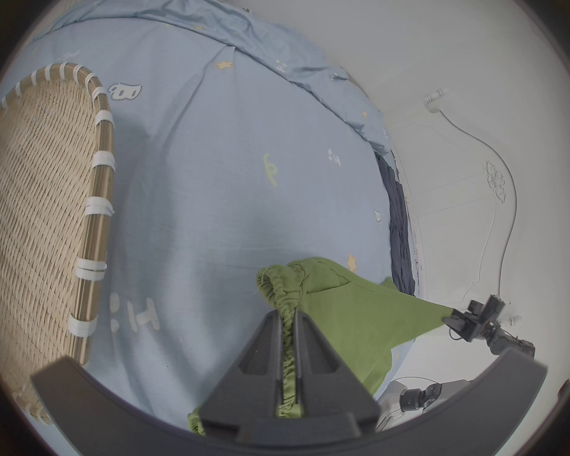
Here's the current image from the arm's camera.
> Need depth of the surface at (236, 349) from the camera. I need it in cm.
14.0 cm.
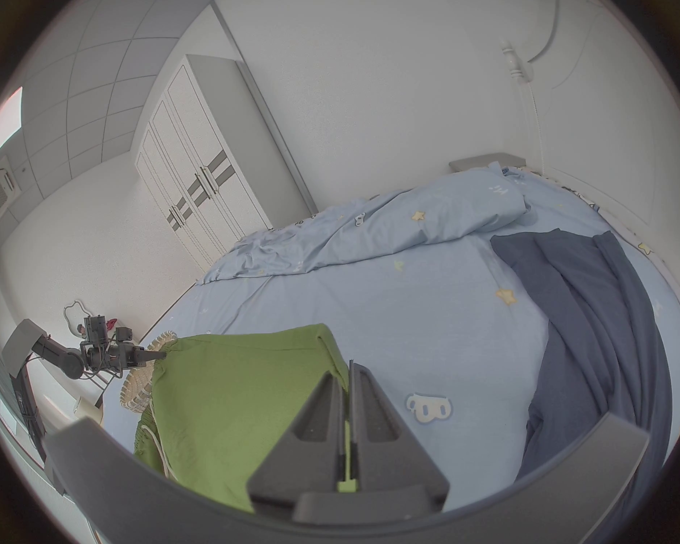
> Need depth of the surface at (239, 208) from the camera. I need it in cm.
125.0 cm.
